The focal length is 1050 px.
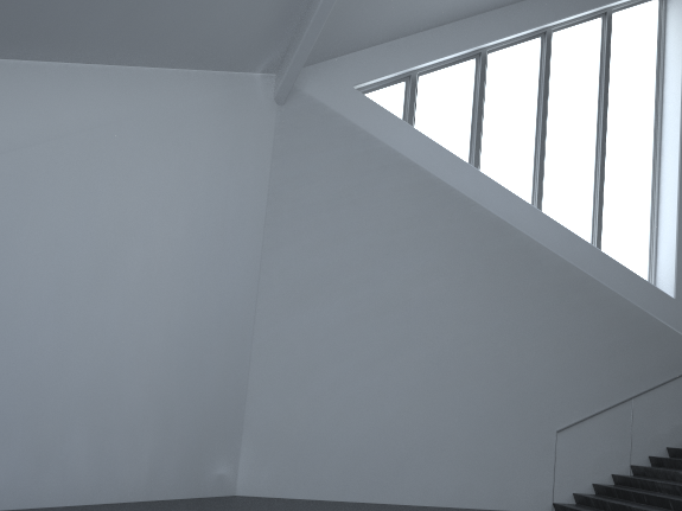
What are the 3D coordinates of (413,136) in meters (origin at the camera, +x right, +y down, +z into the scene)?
(1.12, -1.84, 16.22)

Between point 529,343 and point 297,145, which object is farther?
point 529,343

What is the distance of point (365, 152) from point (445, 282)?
2.36 meters

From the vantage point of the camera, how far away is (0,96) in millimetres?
10168

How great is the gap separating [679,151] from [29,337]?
12.4m

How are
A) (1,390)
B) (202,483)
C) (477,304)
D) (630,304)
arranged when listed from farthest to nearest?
(630,304)
(477,304)
(202,483)
(1,390)

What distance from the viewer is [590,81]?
18573 mm

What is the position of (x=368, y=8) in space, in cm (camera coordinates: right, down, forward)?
(40, -358, 1516)

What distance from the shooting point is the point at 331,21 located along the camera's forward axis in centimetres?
1494

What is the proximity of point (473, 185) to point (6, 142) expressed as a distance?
8.39m

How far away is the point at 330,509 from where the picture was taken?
1364 centimetres

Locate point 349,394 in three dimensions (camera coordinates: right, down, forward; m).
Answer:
(0.12, 2.01, 15.32)

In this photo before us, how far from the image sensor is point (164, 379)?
1274 centimetres

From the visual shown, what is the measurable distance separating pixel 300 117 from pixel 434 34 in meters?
2.78

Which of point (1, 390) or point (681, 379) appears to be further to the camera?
point (681, 379)

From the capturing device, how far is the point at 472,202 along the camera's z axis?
1655cm

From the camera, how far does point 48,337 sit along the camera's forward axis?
10730 mm

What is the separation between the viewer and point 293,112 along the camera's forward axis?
15403 millimetres

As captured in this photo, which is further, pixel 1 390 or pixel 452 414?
pixel 452 414

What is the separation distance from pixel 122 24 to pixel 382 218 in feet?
18.8

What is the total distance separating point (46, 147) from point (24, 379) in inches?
91.6

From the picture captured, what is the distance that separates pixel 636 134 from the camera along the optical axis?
744 inches

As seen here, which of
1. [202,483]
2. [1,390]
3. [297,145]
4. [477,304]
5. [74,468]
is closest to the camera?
[1,390]
